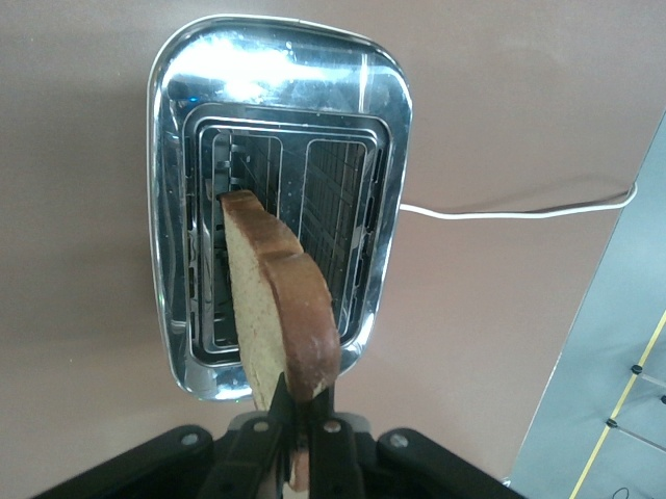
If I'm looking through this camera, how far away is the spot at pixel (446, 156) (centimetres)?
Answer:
Roughly 48.3 centimetres from the viewpoint.
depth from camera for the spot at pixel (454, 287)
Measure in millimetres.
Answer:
It's about 582 millimetres away.
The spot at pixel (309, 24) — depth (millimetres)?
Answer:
Roughly 212 millimetres.
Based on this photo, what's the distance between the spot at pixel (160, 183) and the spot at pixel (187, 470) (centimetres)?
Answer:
Roughly 15.4 centimetres in a straight line.
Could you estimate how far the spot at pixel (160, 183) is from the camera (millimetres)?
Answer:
The depth is 213 millimetres.
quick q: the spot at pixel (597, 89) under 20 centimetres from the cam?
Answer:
no
